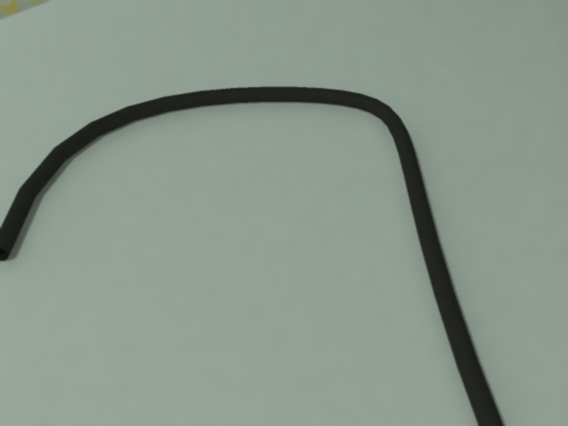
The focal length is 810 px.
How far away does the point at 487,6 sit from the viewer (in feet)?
1.345

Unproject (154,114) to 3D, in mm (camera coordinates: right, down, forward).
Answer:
(-52, -40, 326)

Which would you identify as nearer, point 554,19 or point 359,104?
point 359,104

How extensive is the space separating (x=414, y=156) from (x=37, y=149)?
0.144 metres

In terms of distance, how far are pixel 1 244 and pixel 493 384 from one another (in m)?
0.159

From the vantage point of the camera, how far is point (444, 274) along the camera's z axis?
25.6cm

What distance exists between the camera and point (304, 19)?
0.394m

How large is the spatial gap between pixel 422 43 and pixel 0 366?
24.2cm

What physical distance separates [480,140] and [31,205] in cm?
17.3

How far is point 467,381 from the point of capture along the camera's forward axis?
226mm

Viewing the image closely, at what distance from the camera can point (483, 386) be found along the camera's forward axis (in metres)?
0.223

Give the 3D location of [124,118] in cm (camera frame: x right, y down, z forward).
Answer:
(-6.3, -3.7, 31.9)

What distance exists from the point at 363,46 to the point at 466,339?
0.595 feet

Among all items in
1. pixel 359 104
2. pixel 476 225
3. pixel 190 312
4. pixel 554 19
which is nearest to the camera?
pixel 190 312

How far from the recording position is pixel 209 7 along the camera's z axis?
40.1cm

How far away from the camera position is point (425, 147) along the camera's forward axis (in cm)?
31.7

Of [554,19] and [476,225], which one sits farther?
[554,19]

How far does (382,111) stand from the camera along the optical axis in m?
0.326

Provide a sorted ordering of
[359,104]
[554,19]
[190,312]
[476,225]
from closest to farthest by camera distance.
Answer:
1. [190,312]
2. [476,225]
3. [359,104]
4. [554,19]

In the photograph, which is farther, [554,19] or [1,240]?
[554,19]

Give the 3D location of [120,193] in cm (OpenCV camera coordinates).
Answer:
(-5.9, -0.7, 29.1)

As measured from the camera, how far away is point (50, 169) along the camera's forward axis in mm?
293

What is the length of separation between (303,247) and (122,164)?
0.080m
